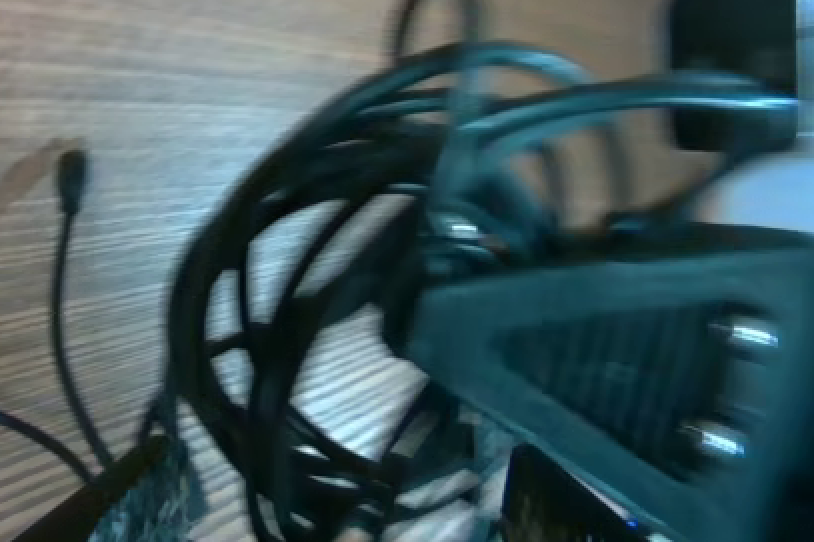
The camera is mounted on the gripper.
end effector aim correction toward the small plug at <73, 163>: Left: 8.9 cm, then up: 0.4 cm.
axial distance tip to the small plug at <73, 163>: 12.7 cm.
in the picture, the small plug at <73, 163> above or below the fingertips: Above.
